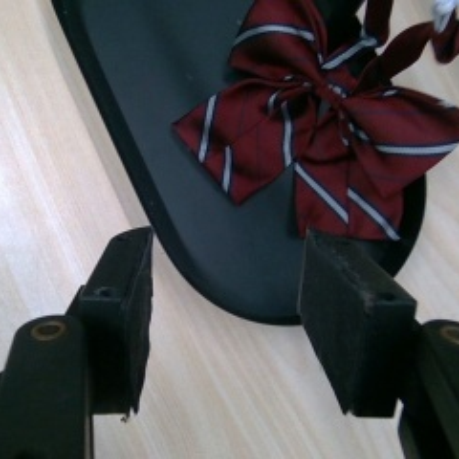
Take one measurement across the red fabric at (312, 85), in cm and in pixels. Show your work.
Physical span ≈ 12.6 cm
Endpoints: (238, 37), (433, 165)
Apparent span = √((433 − 238)² + (165 − 37)²) = 233 px
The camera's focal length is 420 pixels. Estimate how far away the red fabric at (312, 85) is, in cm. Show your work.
Depth = focal length × physical span ÷ apparent span = 420 × 12.6 ÷ 233 = 22.7 cm
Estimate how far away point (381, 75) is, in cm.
20.4
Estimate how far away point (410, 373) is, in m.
0.07
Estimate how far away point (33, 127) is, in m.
0.26
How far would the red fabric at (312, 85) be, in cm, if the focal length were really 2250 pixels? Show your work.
Depth = focal length × physical span ÷ apparent span = 2250 × 12.6 ÷ 233 = 121.7 cm
